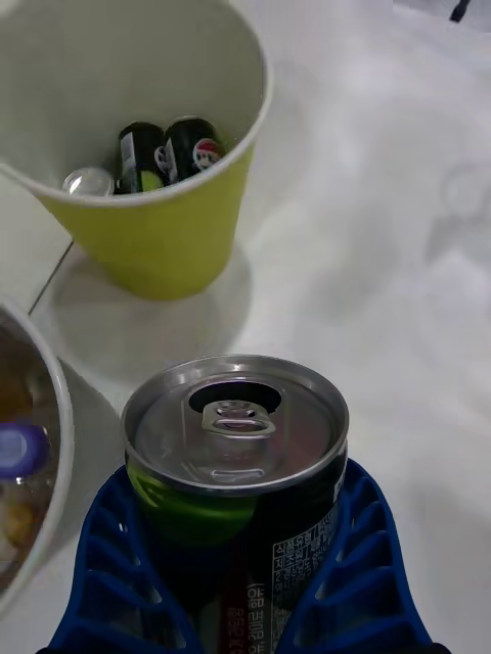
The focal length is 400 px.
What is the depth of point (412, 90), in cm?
55.9
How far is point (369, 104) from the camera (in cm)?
54.8
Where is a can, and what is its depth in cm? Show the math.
Pixel: (188, 146)
Endpoints: (166, 156), (215, 134)
Apparent span = sqrt((215 - 166)^2 + (156 - 134)^2) = 54 px
Physical span ≈ 5.2 cm
Depth = focal length * physical span / apparent span = 400 * 5.2 / 54 = 38.5 cm
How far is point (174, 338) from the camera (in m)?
0.442
